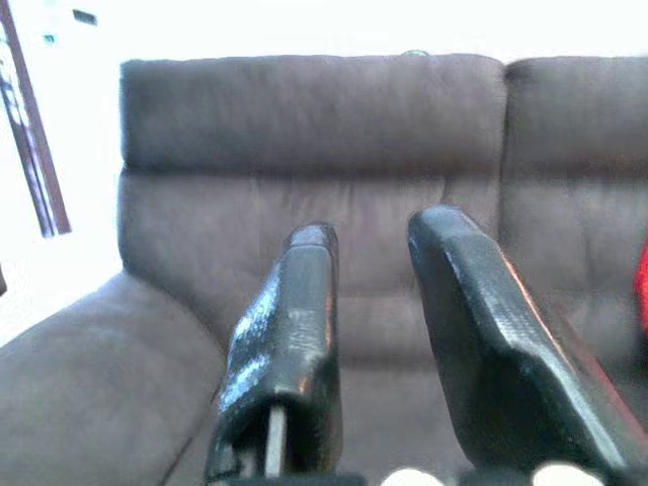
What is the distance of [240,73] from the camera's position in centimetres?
65.7

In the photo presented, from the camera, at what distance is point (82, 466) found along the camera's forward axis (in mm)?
397

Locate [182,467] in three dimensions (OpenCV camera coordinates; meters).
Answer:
(-0.169, 0.282, 0.480)

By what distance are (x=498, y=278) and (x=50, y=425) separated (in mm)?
498

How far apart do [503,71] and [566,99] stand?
0.11 meters

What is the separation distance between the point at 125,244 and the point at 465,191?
587 millimetres

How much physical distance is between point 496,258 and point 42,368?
1.841ft

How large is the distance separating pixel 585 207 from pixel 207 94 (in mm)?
638

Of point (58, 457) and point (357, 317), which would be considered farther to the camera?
point (357, 317)

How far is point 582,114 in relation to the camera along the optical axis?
63.0cm

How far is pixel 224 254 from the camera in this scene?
660mm

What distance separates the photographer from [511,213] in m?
0.68

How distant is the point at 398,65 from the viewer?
654 millimetres

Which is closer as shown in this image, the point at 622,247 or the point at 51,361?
the point at 51,361

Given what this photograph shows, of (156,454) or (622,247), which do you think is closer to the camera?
(156,454)

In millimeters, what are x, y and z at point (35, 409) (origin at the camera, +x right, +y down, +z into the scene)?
(-299, 186, 419)

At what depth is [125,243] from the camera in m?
0.70

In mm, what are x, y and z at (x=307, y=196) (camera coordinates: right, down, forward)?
(-28, -57, 673)

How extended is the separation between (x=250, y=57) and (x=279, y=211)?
258mm

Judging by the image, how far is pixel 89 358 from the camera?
502 mm

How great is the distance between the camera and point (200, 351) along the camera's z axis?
629 millimetres

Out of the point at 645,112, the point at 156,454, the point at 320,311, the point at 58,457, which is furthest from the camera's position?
the point at 645,112

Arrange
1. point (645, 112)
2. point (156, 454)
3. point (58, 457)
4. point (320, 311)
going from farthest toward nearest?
point (645, 112) → point (156, 454) → point (58, 457) → point (320, 311)
